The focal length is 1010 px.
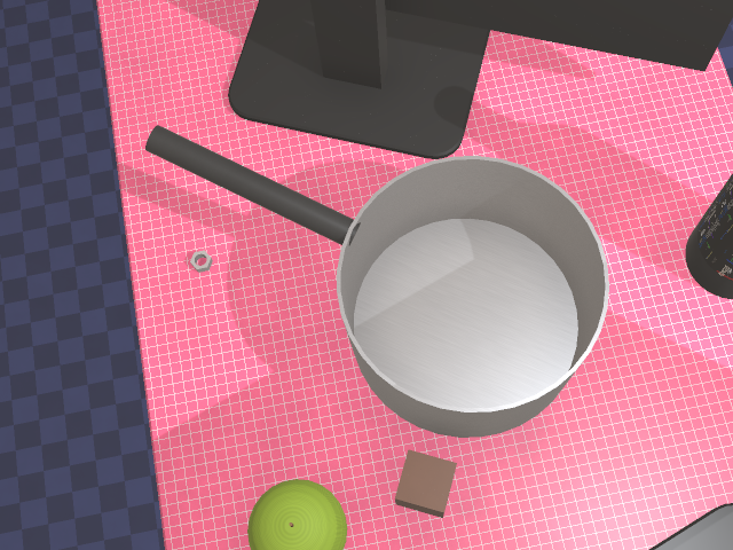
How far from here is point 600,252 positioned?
74.2cm

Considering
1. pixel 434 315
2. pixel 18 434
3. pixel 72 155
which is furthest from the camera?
pixel 72 155

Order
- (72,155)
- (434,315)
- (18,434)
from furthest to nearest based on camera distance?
(72,155) → (18,434) → (434,315)

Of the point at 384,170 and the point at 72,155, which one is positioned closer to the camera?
the point at 384,170

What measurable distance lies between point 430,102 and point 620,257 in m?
0.218

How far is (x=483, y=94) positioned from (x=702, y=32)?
0.217 m

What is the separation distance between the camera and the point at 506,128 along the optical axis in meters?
0.907

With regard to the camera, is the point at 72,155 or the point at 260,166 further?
the point at 72,155

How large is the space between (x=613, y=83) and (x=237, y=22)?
356 mm

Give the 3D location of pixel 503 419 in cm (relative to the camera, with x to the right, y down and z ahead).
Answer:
(10.2, 10.8, 75.2)

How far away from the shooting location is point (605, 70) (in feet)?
3.025

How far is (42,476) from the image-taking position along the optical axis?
1594 millimetres

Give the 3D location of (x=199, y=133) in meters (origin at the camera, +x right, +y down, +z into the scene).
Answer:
(-0.153, -0.129, 0.920)

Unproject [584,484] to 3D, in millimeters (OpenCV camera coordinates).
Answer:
(174, 166, 800)

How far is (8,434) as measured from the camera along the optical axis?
161.9 cm

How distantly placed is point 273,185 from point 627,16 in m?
0.299

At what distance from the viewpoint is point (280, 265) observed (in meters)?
0.874

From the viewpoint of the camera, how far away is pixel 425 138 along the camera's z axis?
35.31 inches

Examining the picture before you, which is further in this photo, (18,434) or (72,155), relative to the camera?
(72,155)

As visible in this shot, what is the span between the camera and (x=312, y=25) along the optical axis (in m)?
0.941

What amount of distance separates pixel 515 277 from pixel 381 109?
0.197 meters

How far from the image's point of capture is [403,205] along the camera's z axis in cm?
81.8

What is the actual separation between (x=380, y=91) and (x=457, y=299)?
209 millimetres
